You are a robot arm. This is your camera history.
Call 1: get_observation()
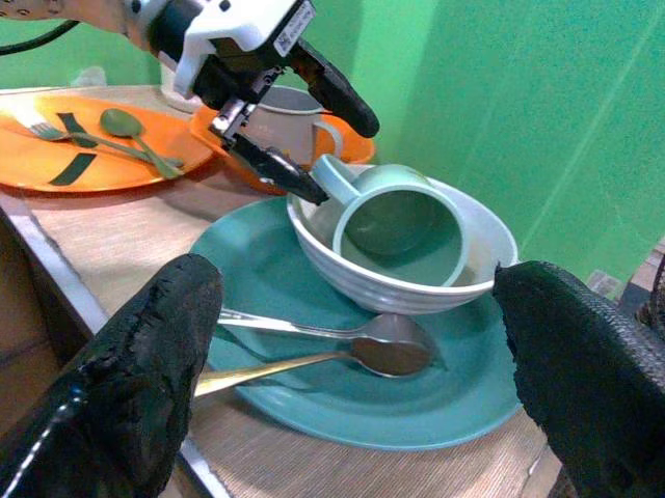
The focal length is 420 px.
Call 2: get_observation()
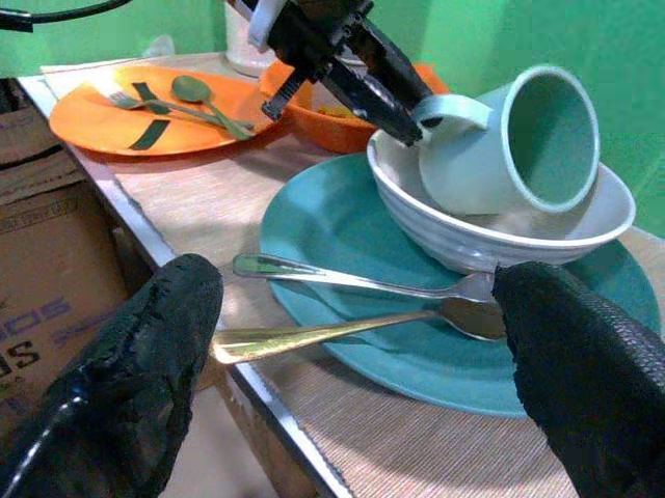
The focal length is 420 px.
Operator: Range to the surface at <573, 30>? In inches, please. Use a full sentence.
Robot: The z-distance from the camera to the surface at <573, 30> is 14 inches.
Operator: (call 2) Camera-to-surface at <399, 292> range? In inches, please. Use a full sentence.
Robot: The distance between the lens and the surface at <399, 292> is 9 inches.
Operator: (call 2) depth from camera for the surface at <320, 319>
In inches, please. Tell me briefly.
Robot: The surface at <320, 319> sits 8 inches from the camera.
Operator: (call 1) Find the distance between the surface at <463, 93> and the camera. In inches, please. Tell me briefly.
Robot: The surface at <463, 93> sits 16 inches from the camera.
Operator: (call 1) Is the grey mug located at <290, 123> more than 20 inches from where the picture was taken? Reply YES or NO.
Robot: NO.
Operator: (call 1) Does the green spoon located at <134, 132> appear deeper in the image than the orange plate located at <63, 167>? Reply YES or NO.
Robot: YES.
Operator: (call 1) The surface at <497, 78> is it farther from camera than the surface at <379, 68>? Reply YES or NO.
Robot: NO.
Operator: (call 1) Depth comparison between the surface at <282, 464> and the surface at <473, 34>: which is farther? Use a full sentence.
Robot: From the camera's viewpoint, the farther of the surface at <282, 464> and the surface at <473, 34> is the surface at <473, 34>.
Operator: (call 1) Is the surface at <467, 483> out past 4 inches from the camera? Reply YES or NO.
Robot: YES.
